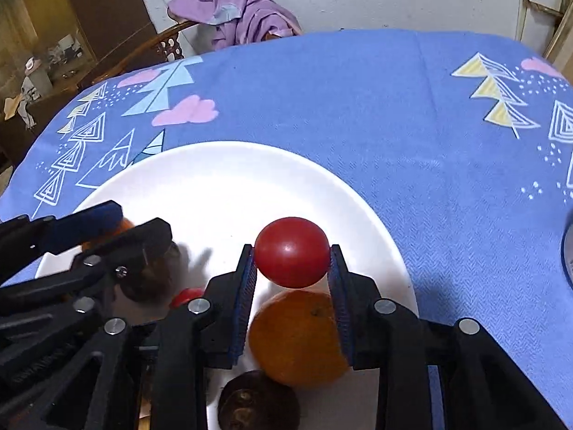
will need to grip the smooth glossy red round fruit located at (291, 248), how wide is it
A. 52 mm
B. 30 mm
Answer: B.
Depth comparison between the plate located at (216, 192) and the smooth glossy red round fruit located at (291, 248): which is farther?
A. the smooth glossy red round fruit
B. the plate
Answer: B.
